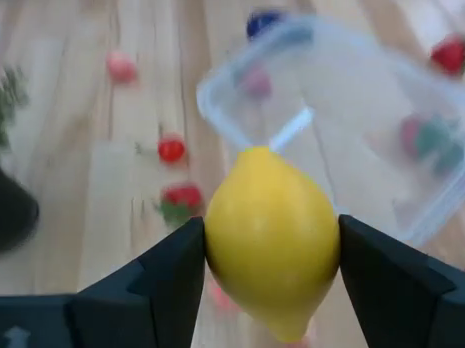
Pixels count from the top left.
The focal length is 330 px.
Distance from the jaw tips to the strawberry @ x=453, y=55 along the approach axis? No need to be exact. 22 cm
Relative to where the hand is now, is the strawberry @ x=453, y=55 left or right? right
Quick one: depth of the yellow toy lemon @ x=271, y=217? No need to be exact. 9 cm
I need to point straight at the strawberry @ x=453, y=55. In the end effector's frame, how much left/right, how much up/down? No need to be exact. right by 19 cm / up by 6 cm
